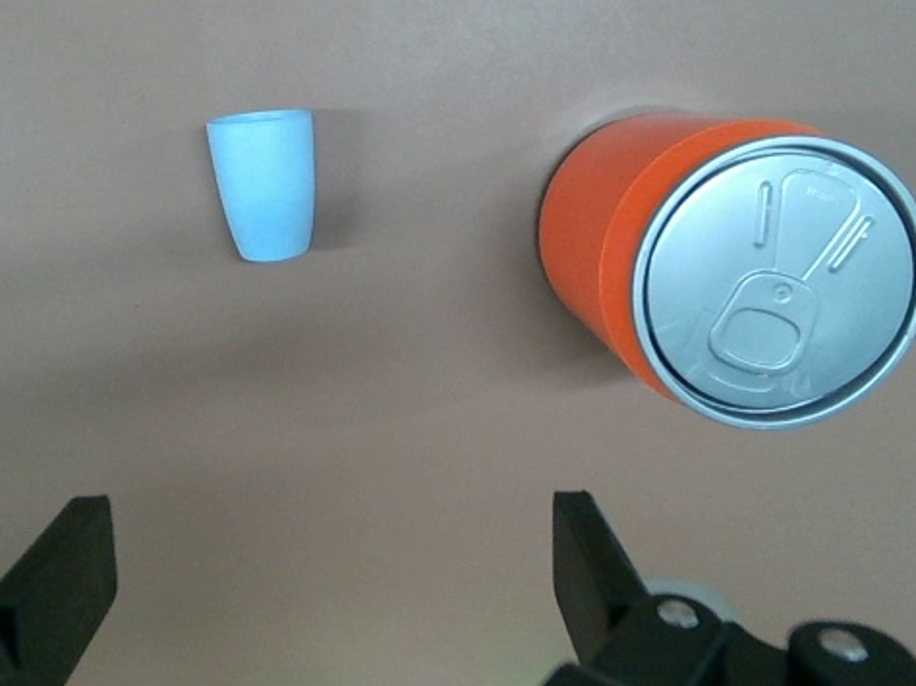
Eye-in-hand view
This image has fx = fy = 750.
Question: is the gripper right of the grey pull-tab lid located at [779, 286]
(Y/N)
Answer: N

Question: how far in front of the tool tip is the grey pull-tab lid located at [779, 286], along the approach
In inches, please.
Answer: 9.8 inches

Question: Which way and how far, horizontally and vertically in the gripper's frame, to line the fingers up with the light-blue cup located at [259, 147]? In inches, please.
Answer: 2.8 inches to the left / 3.0 inches up

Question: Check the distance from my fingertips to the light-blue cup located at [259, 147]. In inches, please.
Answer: 14.8 inches

